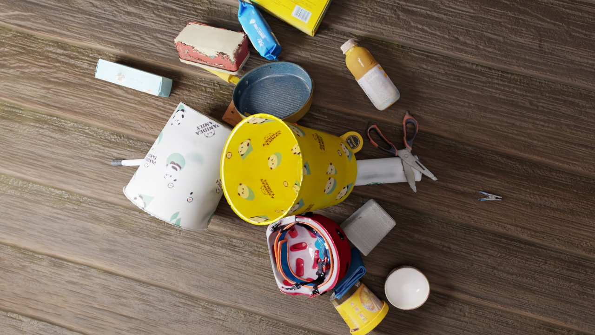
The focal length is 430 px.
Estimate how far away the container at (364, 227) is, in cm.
109.1
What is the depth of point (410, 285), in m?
1.083
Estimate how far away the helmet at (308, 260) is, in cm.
105.9
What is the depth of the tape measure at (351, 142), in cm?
109.7
